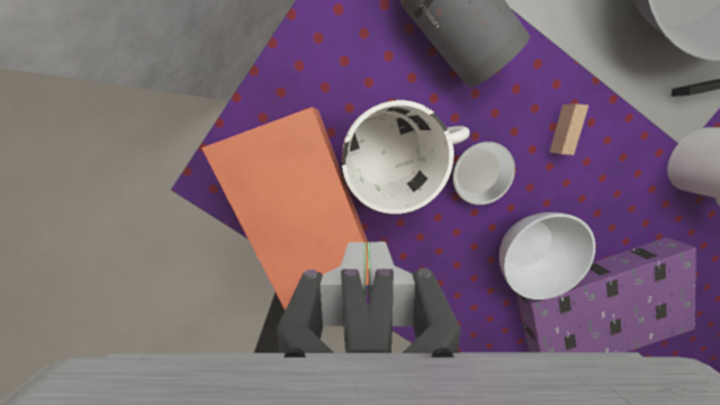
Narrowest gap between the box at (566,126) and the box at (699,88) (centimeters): 12 cm
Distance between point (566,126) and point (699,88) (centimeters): 15 cm
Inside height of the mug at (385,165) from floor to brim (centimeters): 7 cm
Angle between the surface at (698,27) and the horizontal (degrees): 51 deg
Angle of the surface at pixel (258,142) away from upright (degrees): 90 deg
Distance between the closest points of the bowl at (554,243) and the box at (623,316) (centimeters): 1 cm
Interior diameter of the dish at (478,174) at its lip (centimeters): 7 cm
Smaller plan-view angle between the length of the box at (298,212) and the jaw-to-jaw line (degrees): 72 deg
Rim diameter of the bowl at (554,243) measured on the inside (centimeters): 11 cm
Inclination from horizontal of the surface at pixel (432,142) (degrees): 85 deg
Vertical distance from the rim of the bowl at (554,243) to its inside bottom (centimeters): 4 cm
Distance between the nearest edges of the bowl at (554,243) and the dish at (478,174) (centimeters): 4 cm
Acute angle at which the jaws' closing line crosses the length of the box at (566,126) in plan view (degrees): 83 deg
